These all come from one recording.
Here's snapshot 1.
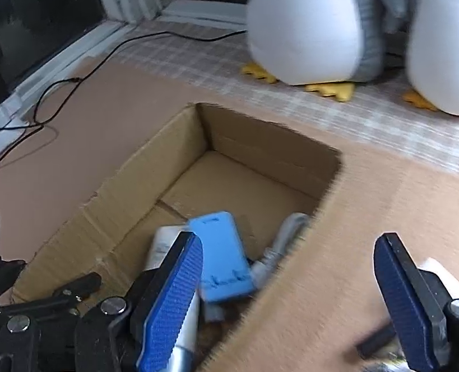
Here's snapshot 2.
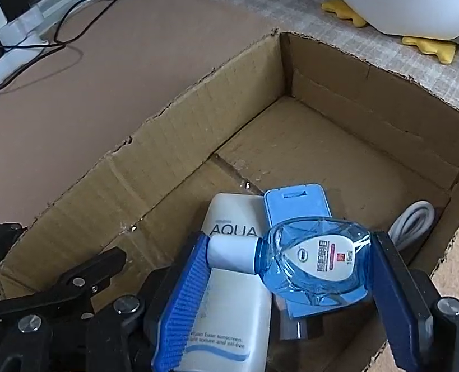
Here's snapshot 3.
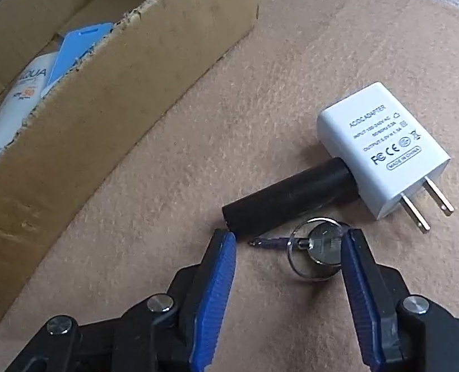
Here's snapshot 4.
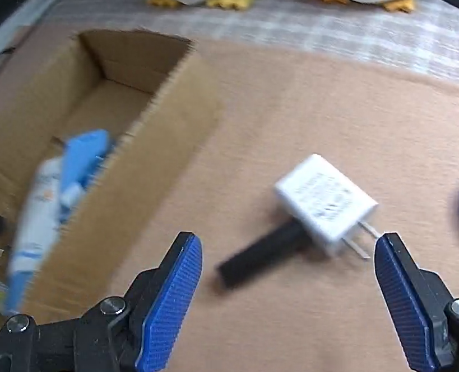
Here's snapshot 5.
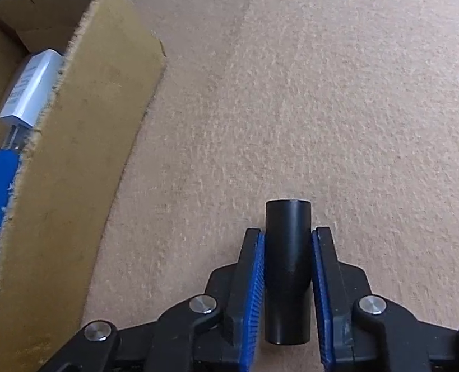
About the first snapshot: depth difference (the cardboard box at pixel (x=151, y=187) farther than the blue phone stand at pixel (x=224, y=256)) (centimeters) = 6.7
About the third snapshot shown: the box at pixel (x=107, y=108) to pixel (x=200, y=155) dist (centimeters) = 5.0
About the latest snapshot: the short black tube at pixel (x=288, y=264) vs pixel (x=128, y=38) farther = pixel (x=128, y=38)
